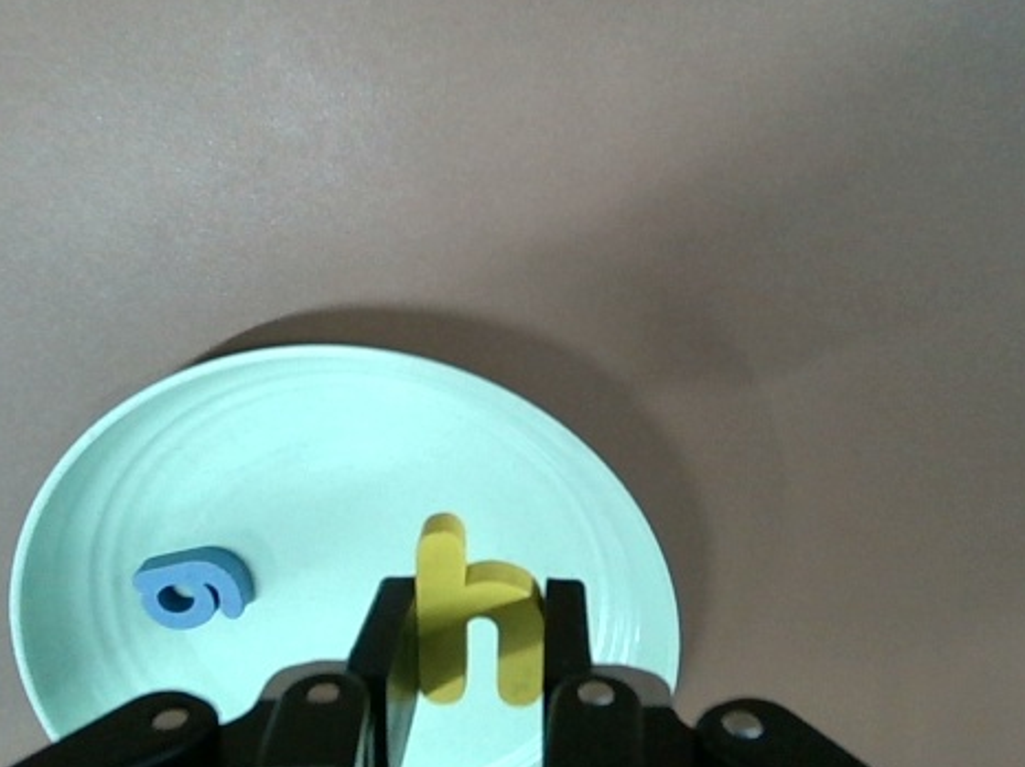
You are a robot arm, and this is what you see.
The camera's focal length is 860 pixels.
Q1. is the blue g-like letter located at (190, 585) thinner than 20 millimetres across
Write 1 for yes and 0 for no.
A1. 0

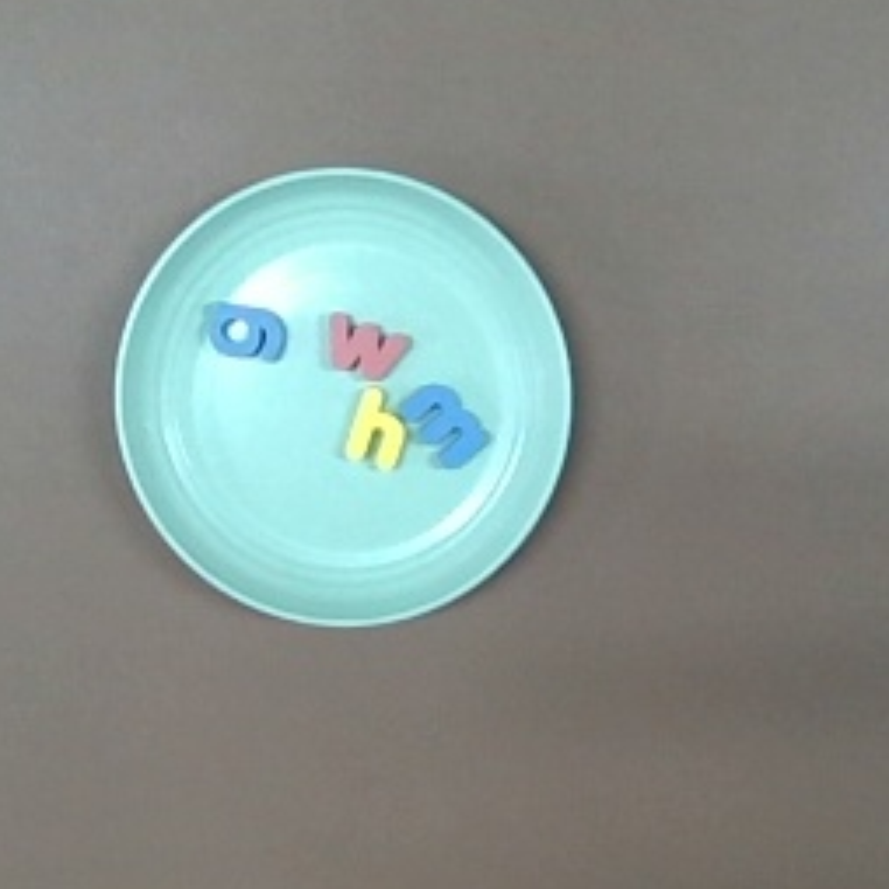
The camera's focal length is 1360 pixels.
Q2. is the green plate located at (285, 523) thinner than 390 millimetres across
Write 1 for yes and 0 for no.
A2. 1

